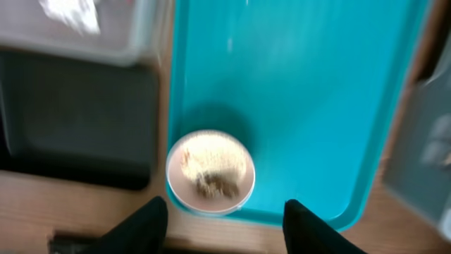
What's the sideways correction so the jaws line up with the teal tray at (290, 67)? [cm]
Just about 8.5 cm right.
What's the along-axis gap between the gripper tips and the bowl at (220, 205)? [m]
0.168 m ahead.
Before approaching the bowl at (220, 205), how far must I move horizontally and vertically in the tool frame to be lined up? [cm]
The gripper should go 0.8 cm left and 16.5 cm down.
